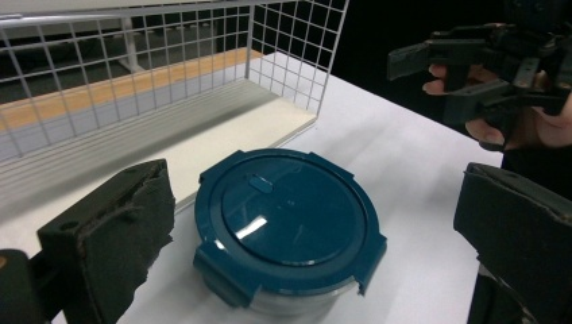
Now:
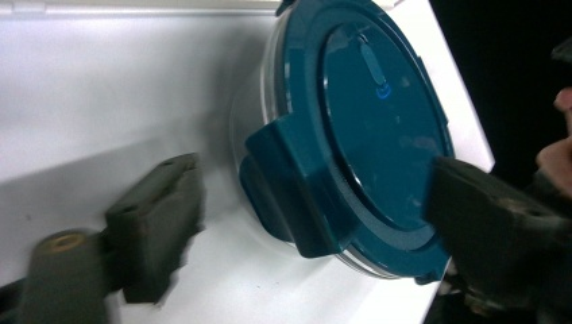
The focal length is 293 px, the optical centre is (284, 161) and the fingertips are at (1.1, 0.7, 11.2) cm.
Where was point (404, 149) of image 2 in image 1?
[301, 216]
